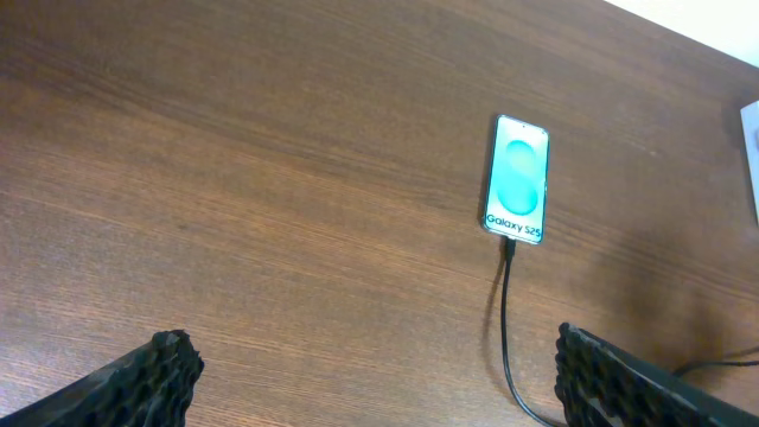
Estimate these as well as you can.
What distance lies between the phone and the tips of the gripper? Answer in a sentence.
I estimate 0.361 metres.
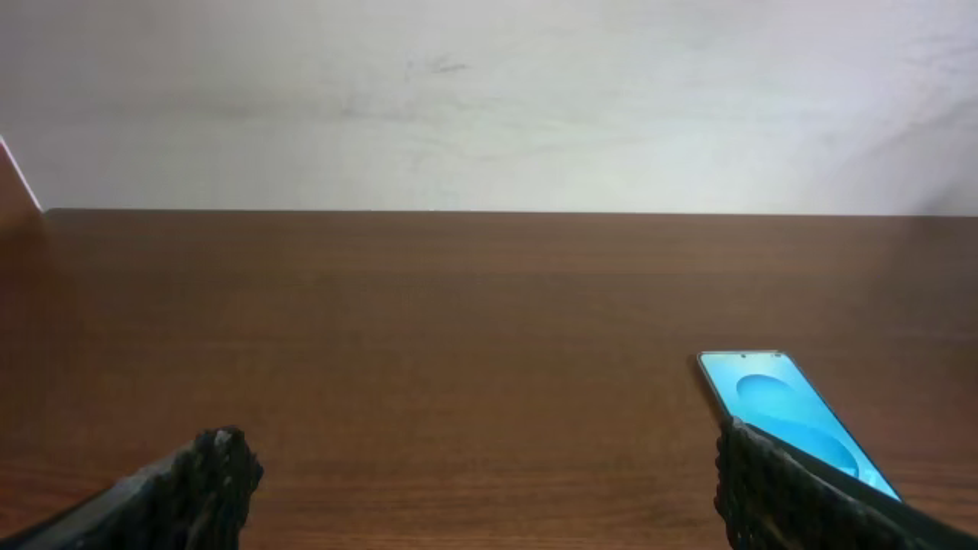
What distance lies between the phone and the tips of the gripper? Answer in a sentence.
I estimate 0.313 metres.
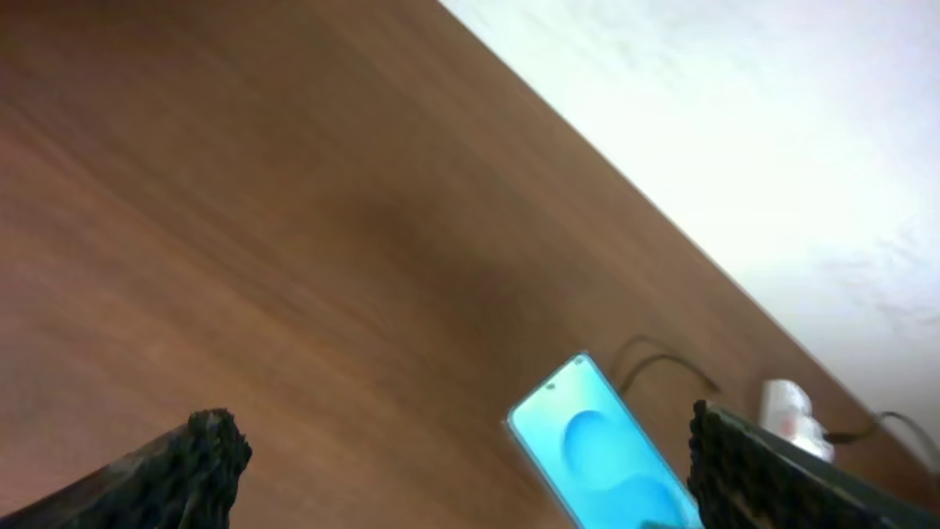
What distance lies between the phone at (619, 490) and the tips of the gripper? Answer in a sentence.
I estimate 0.197 metres.
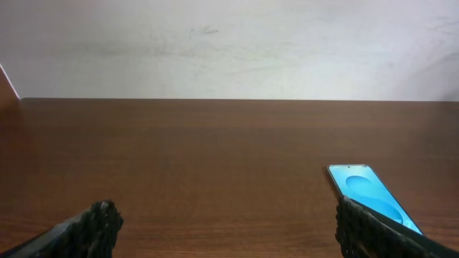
What distance lies between the phone and the tips of the gripper? Answer in a sentence.
I estimate 0.312 metres.
